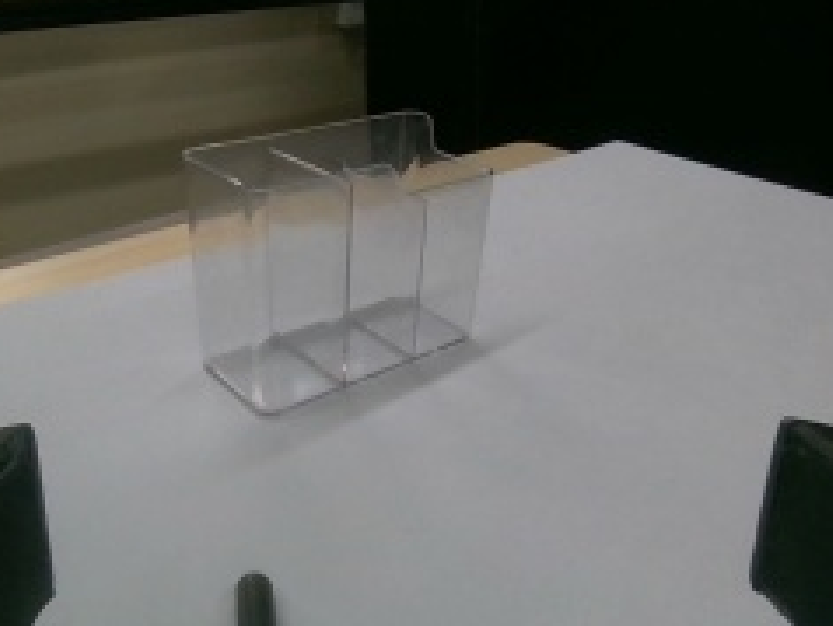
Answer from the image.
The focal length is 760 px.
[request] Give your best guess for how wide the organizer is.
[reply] 131 mm
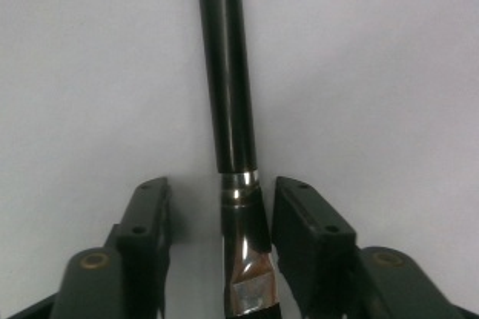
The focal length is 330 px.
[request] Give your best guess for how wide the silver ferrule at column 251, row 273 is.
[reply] 12 mm
